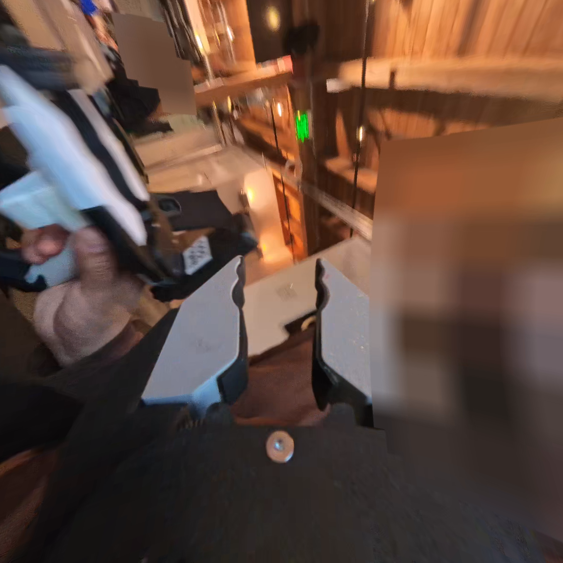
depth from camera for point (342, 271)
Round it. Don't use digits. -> Three hundred sixty-eight centimetres
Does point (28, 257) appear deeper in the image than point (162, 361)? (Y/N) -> Y
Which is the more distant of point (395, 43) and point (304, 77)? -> Point (304, 77)
